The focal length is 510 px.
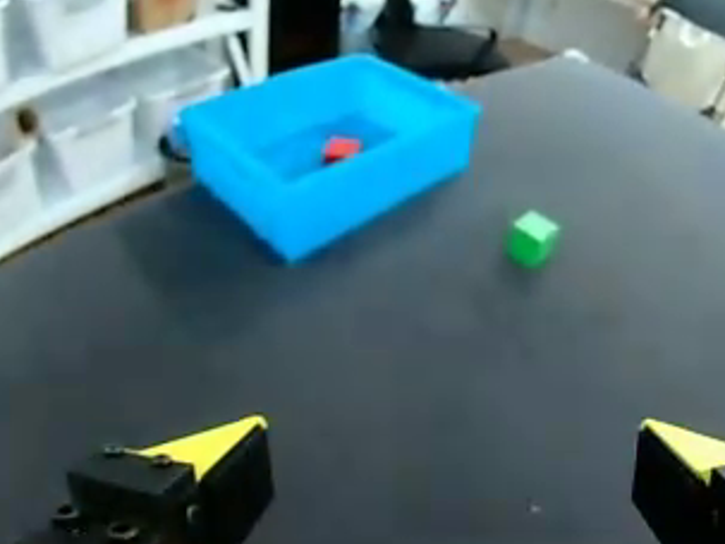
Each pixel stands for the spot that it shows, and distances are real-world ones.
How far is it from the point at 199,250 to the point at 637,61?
7.053ft

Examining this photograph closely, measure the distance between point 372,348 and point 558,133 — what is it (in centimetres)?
42.0

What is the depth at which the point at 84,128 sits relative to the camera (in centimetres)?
125.5

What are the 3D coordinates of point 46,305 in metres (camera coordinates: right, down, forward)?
(-0.241, 0.028, 0.328)

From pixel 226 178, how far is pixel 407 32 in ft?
4.530

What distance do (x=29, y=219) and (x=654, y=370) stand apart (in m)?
1.563

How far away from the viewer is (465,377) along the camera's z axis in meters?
0.315

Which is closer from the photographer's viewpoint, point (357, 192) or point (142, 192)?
point (357, 192)

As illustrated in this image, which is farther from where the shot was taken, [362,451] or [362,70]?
[362,70]

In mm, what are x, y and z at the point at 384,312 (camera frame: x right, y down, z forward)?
(15, 28, 353)

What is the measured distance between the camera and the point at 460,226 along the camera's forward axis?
0.432 metres

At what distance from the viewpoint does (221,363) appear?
311mm

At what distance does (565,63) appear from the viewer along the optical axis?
2.656ft

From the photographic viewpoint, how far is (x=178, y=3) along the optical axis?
1243 mm

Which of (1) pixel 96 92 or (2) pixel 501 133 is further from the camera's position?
(1) pixel 96 92

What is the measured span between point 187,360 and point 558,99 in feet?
2.028

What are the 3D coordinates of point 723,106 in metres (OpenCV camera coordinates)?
(1.421, -0.659, 1.558)

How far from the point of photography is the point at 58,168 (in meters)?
1.318

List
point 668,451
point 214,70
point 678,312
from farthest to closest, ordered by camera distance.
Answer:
point 214,70 > point 678,312 > point 668,451

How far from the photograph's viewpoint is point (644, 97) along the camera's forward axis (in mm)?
731

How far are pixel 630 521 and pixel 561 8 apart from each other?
328.4 centimetres

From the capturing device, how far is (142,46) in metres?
1.210

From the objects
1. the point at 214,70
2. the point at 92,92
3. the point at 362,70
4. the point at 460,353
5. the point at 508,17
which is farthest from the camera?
the point at 508,17
